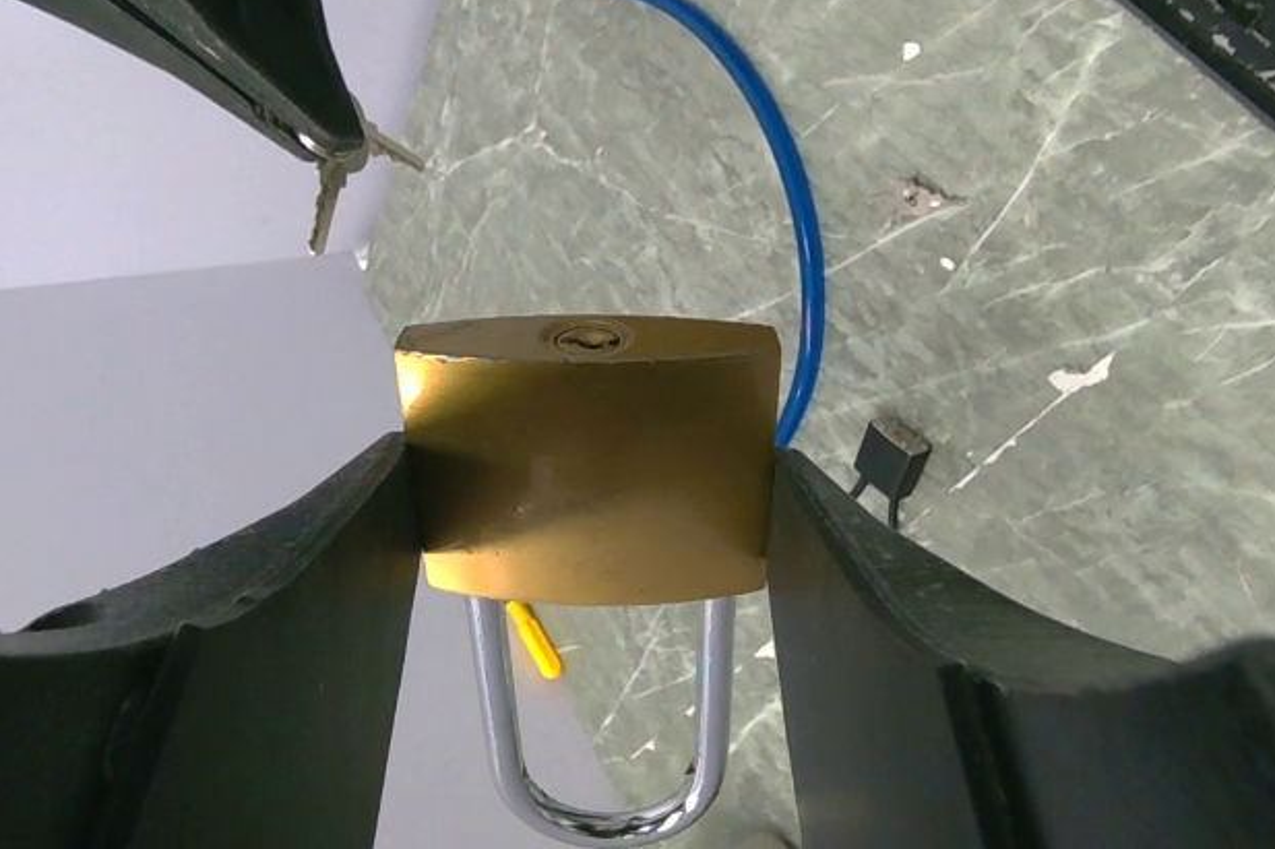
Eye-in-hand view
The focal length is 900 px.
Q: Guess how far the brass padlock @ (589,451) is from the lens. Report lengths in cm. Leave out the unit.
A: 12.5
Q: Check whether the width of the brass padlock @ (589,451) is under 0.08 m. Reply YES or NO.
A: YES.
